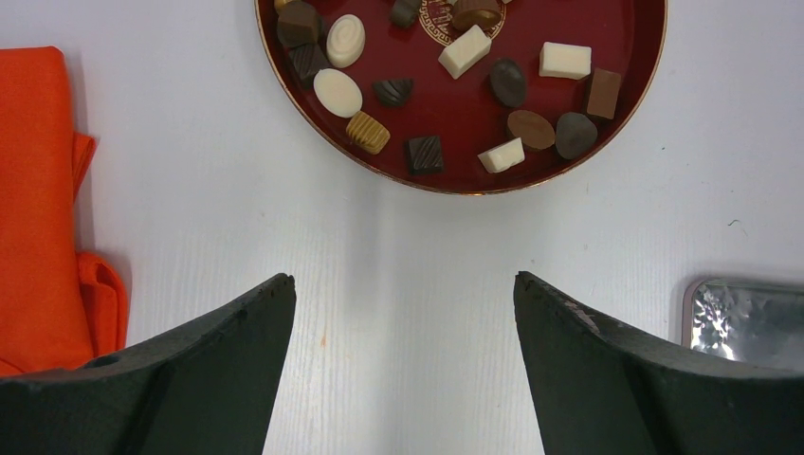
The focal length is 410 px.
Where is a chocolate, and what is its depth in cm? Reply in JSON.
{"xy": [509, 82], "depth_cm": 29.8}
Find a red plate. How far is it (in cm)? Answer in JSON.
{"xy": [453, 109], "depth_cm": 30.9}
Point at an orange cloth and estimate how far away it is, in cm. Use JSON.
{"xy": [63, 329], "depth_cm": 26.9}
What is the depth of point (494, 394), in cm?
30.1
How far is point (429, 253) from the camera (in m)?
0.305
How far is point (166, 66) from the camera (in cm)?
30.1
